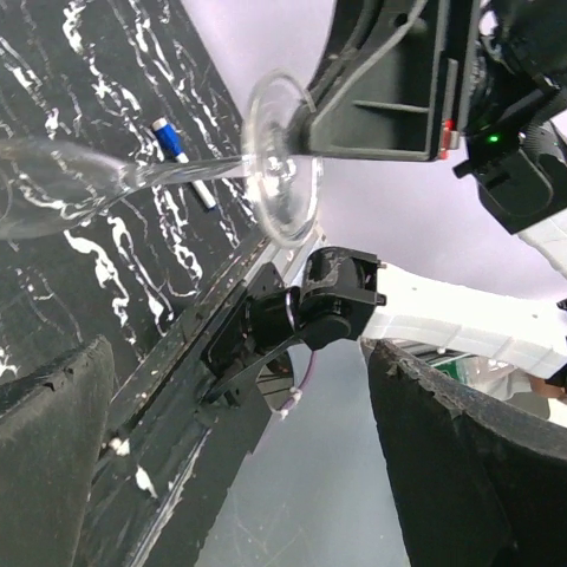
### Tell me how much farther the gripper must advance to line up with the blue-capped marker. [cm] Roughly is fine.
38 centimeters.

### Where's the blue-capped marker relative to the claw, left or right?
Left.

